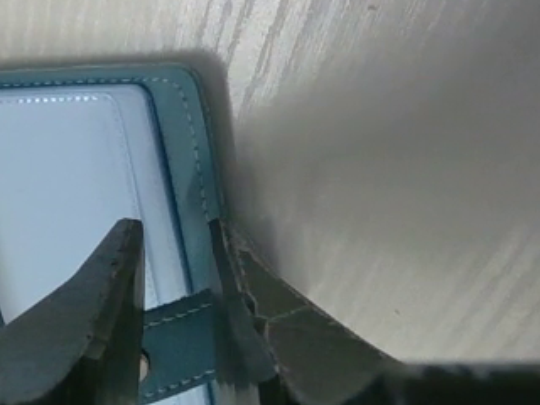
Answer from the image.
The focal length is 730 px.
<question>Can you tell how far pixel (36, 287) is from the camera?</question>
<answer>approximately 192 millimetres</answer>
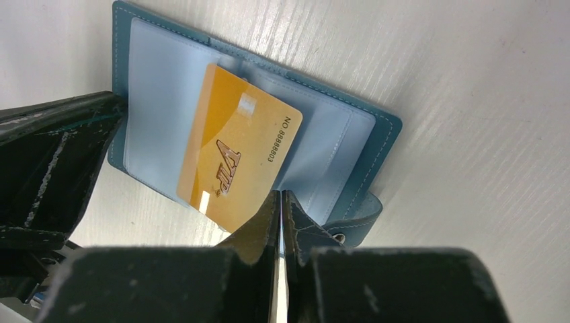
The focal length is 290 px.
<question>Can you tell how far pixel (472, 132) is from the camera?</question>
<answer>approximately 128 millimetres</answer>
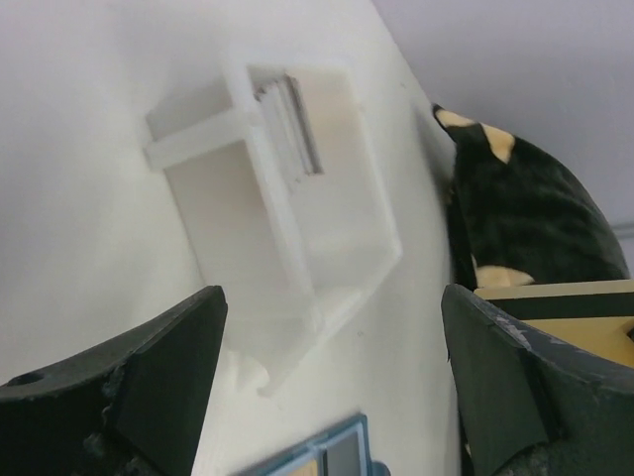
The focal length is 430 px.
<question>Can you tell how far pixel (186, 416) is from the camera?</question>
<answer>approximately 109 millimetres</answer>
